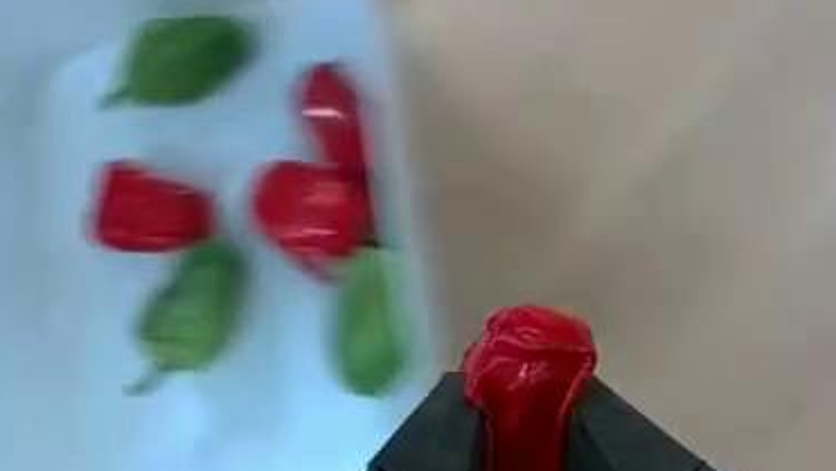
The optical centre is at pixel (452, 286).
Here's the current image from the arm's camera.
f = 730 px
Q: Taking the camera as the origin, where is the red toy pepper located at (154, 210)? Express it as x, y, z in cm along x right, y down, z forward.
A: (-8.4, -2.1, 20.7)
